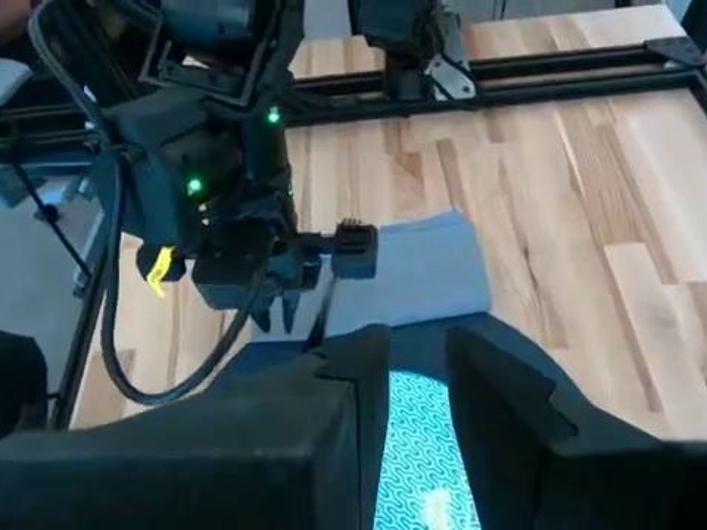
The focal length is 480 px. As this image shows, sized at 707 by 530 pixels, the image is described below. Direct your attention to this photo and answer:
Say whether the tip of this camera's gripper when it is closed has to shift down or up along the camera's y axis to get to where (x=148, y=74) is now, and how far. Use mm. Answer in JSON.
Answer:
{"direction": "up", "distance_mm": 136}

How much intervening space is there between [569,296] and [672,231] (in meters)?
0.143

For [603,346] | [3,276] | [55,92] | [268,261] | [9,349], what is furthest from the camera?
[3,276]

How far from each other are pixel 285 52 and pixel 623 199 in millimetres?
418

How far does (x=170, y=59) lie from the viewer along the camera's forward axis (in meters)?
0.298

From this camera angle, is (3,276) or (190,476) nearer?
(190,476)

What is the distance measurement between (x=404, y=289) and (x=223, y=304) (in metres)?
0.209

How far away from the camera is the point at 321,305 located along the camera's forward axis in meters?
0.485

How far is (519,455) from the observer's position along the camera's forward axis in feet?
0.217

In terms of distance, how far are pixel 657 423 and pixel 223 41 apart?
44.3cm

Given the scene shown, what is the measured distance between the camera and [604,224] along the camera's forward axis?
1.659 ft

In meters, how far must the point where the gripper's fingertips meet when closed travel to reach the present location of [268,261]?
0.225

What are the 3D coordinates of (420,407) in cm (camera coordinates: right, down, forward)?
(5.7, 12.0, 40.4)

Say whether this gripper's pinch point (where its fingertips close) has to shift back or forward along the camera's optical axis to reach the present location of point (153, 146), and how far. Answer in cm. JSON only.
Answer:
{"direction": "forward", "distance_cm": 14.7}

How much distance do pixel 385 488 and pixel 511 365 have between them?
0.334 meters

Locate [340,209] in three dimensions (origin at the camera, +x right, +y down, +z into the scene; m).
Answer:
(-0.014, -0.063, 0.557)

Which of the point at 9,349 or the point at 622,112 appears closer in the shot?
the point at 622,112

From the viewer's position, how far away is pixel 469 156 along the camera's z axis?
578mm

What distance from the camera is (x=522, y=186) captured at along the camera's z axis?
21.50 inches

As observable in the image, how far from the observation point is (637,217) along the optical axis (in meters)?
0.507

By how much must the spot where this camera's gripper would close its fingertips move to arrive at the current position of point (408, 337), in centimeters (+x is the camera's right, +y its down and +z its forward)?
(3.7, 5.1, 34.9)

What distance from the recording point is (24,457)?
0.116ft

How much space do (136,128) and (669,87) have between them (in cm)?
64.9

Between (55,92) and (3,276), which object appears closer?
(55,92)

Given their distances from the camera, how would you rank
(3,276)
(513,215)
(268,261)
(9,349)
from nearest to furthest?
(268,261) → (513,215) → (9,349) → (3,276)

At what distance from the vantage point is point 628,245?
48.9cm

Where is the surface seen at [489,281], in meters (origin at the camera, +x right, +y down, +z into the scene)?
(0.139, 0.017, 0.484)
